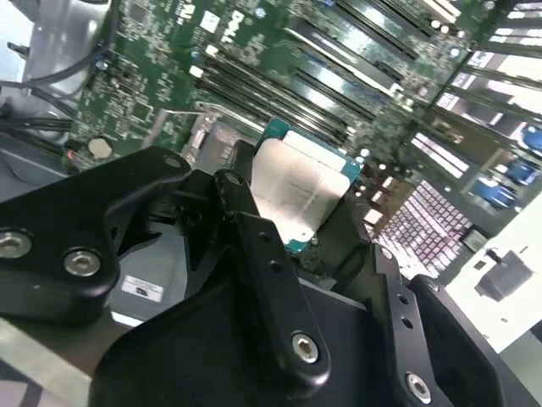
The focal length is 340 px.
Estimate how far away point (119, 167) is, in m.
0.091
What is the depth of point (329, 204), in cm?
14.7
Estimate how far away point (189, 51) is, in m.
0.284
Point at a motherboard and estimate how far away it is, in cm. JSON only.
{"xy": [349, 71], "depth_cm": 23.6}
